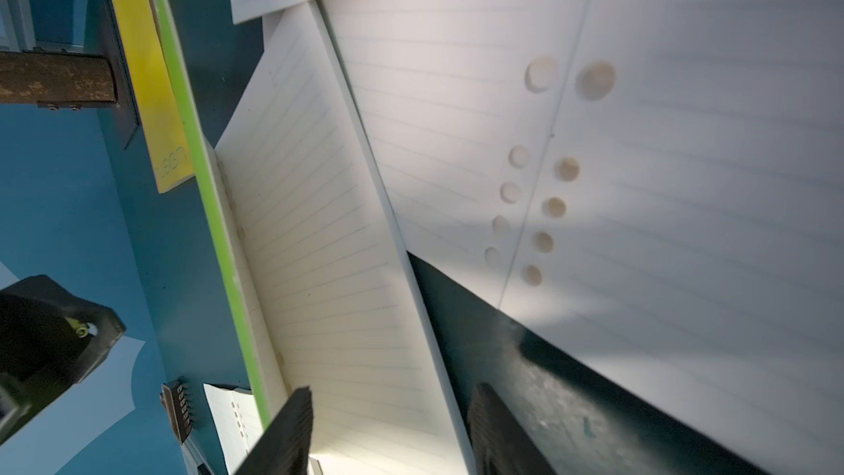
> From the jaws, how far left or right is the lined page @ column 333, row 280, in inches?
Maybe 1.0 in left.
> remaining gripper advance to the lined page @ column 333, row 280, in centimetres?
7.0 cm forward.
